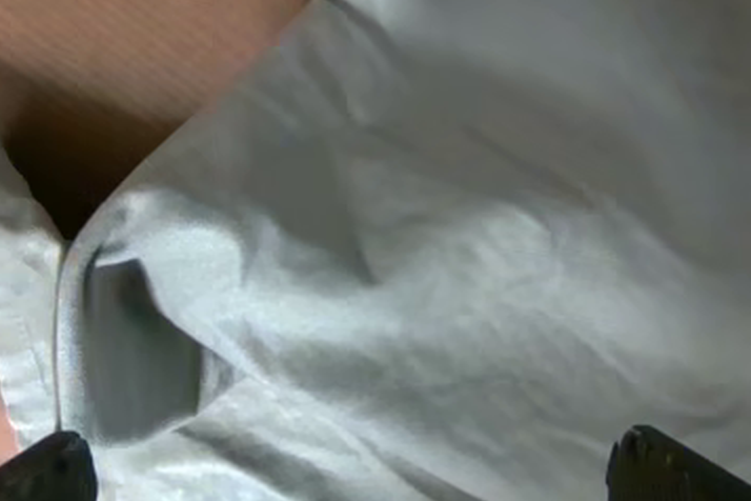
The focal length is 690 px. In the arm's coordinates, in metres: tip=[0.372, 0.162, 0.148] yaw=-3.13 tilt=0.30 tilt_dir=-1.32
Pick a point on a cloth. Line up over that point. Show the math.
Cloth: at (592, 192)
Going straight down, the gripper lands at: (380, 250)
Offset right in the image ≈ 0.074 m
Offset up in the image ≈ 0.020 m
Image right, in the arm's axes = (cos(yaw), sin(yaw)) = (cos(-3.13), sin(-3.13)) = (-1.000, -0.012)
Image up, in the arm's axes = (-sin(yaw), cos(yaw)) = (0.012, -1.000)
Move = offset right × image right + offset up × image up = 0.074 × (-1.000, -0.012) + 0.020 × (0.012, -1.000) = (-0.074, -0.021) m
New position = tip + move = (0.372, 0.162) + (-0.074, -0.021) = (0.298, 0.141) m
Distance to move = √((-0.074)² + (-0.021)²) = 0.077 m
Lined up before the move (within 0.02 m)? 0.077 ≥ 0.02, so no
